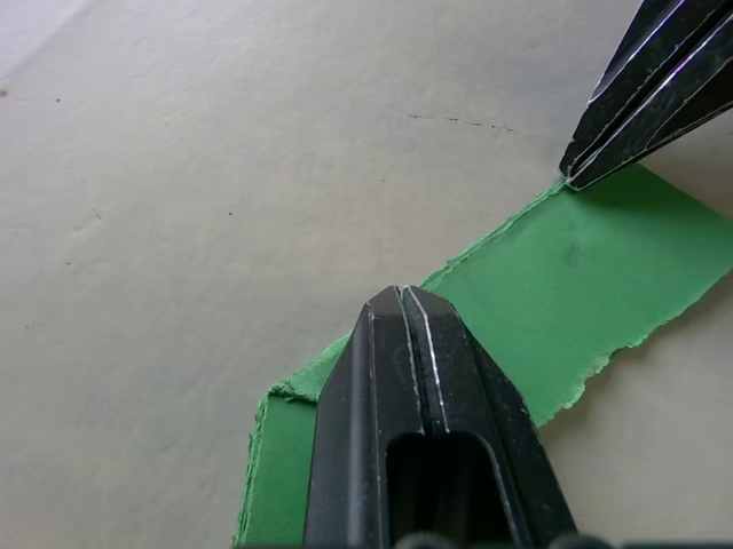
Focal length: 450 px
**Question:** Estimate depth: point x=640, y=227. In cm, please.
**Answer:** 11.2

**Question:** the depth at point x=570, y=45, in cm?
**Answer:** 14.6

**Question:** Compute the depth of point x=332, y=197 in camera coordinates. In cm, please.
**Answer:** 12.3

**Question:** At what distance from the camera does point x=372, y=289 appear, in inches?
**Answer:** 4.3

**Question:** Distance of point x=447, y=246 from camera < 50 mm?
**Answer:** No.

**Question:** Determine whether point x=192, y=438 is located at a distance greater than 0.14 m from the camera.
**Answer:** No.

